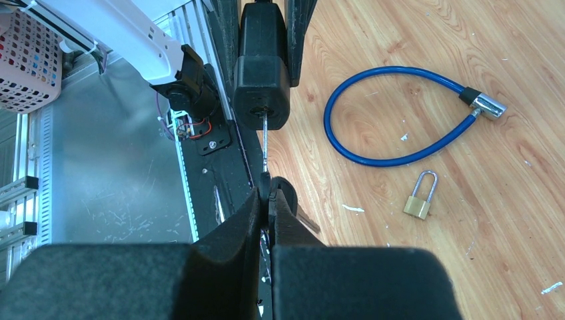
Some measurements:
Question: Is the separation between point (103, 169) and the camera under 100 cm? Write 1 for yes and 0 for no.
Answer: 1

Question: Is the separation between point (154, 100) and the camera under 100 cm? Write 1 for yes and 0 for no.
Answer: 1

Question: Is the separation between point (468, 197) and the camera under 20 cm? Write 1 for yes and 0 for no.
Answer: 0

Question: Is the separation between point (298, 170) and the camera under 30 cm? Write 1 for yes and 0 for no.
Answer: 0

